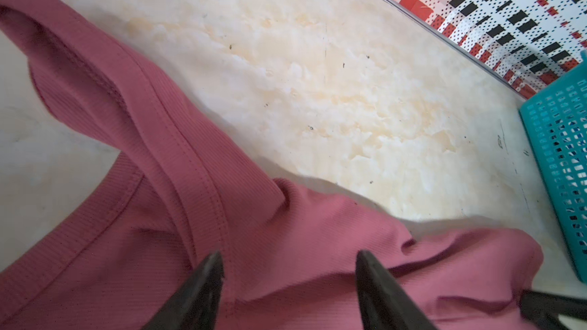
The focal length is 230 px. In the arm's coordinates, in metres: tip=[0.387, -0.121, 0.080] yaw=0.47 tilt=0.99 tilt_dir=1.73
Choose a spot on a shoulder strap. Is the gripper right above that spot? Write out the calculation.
Shoulder strap: pixel (156, 111)
Spot straight below the gripper: (247, 260)
Gap right in the image ~ -0.069 m
Gap up in the image ~ 0.079 m
Image right, in the arm's axes = (cos(yaw), sin(yaw)) = (cos(0.47), sin(0.47)) = (0.892, 0.453)
Image up, in the arm's axes = (-sin(yaw), cos(yaw)) = (-0.453, 0.892)
Move = gap right * image right + gap up * image up = -0.069 * (0.892, 0.453) + 0.079 * (-0.453, 0.892) = (-0.097, 0.039) m
Target = tip + move = (0.387, -0.121) + (-0.097, 0.039) = (0.290, -0.082) m
Length of the move = sqrt((-0.097)**2 + 0.039**2) = 0.105 m
Lined up (within 0.02 m)? 0.105 >= 0.02, so no
